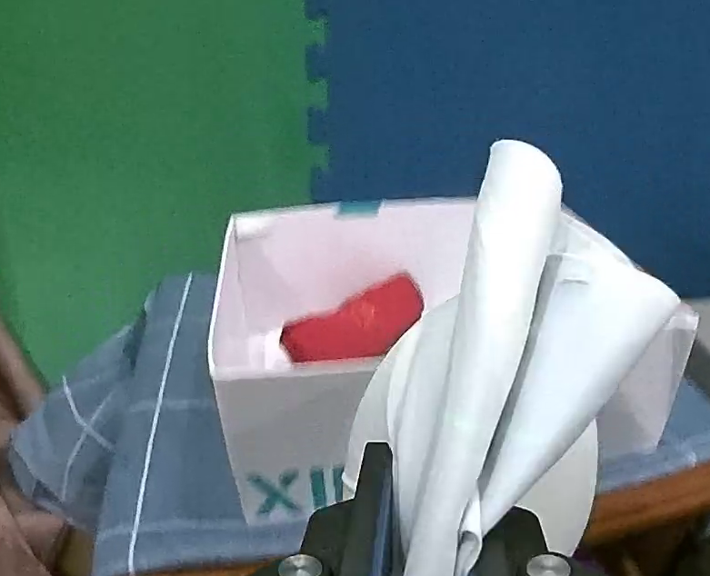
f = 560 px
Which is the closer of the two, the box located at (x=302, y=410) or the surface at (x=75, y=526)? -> the box located at (x=302, y=410)
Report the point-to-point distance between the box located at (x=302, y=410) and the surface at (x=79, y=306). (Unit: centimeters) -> 53.6 cm
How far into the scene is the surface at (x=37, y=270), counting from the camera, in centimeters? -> 66.8 cm
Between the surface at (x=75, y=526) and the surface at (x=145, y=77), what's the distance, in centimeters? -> 53.7 cm
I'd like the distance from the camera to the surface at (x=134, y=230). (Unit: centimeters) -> 66.2 cm
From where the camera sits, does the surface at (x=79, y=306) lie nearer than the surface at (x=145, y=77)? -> no
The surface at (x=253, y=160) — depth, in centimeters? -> 64.0 cm
